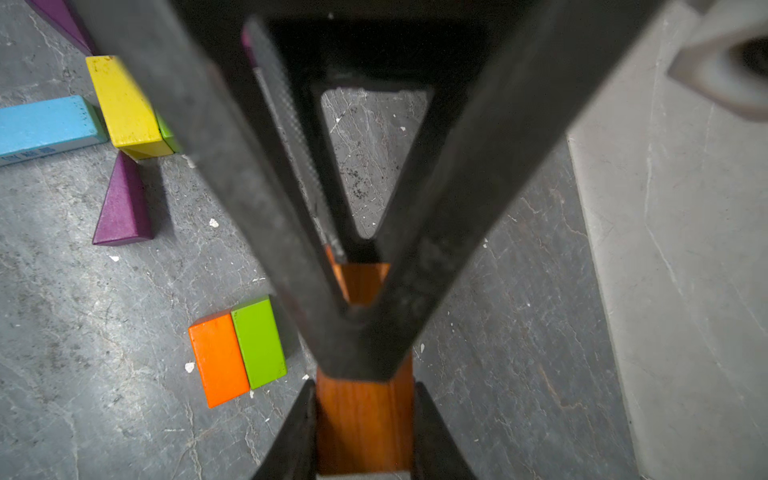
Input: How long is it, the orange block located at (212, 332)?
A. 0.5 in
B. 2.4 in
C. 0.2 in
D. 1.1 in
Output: B.
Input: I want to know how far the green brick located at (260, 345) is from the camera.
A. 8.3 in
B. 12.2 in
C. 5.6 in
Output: A.
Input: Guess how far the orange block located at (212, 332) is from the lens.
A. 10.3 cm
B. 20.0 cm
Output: B.
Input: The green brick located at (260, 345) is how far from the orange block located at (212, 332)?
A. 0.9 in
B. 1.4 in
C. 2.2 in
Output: B.
